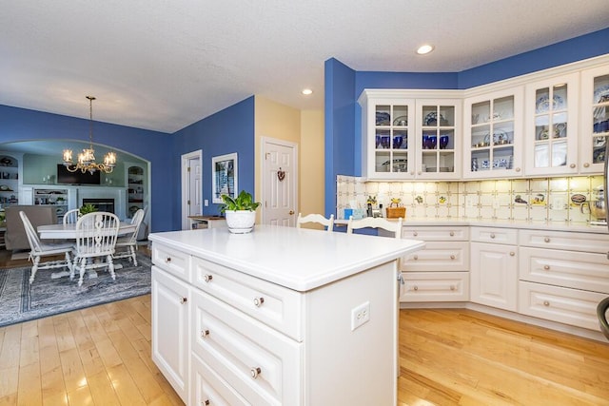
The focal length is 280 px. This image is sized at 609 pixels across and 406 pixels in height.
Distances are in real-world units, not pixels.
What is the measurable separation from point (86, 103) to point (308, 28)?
3.90 metres

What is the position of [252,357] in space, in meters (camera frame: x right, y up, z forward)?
(-0.18, -0.54, 0.96)

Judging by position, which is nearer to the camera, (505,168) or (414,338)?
(414,338)

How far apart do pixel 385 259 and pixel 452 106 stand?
264 cm

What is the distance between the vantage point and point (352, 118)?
3244 mm

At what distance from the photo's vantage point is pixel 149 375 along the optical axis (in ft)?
5.74

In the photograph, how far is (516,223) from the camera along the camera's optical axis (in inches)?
98.1

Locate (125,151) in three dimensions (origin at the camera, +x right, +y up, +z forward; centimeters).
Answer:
(-365, 105, 562)

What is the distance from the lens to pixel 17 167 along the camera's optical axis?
7883mm

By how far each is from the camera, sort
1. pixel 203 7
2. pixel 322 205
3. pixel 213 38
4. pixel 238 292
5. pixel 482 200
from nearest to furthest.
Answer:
pixel 238 292 < pixel 203 7 < pixel 213 38 < pixel 482 200 < pixel 322 205

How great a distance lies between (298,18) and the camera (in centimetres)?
229

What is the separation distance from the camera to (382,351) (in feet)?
3.82

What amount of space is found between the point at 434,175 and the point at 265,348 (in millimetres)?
2733

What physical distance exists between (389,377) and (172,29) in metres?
3.06

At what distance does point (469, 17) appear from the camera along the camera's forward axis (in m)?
2.26

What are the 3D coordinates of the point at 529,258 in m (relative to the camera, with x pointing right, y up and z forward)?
(1.95, -0.48, 2.39)

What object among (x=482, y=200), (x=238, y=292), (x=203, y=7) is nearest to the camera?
(x=238, y=292)

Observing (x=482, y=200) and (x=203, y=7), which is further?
(x=482, y=200)

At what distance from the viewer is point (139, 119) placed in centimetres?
516

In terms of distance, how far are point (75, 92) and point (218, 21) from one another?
290cm

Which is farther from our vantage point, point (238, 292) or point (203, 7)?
point (203, 7)

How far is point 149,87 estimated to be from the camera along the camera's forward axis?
3723 millimetres

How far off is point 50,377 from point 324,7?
10.4ft
